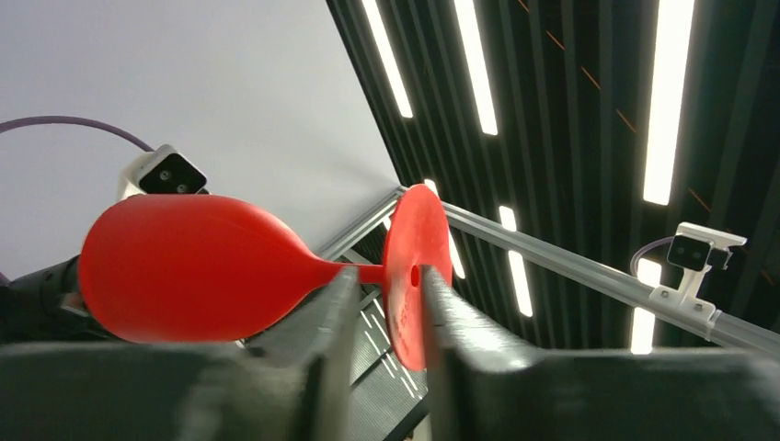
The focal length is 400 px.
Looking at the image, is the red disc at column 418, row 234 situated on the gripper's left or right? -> right
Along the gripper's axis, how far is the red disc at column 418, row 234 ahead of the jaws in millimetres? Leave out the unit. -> 9
